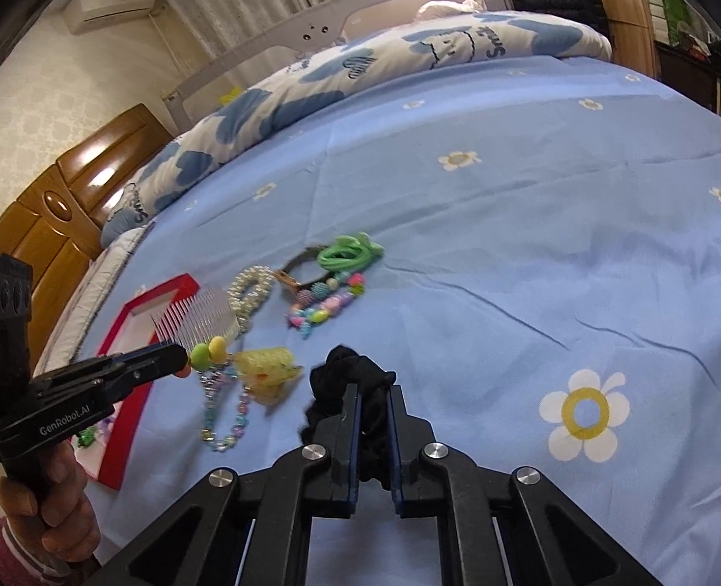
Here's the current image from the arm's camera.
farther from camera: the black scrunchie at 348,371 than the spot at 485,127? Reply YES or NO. NO.
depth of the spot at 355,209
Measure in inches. 12.6 in.
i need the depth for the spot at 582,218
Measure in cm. 18.9 cm.
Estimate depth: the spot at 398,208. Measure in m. 0.290 m.
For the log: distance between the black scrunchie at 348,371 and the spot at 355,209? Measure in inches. 9.0 in.
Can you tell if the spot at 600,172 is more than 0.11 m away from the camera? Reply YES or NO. YES.
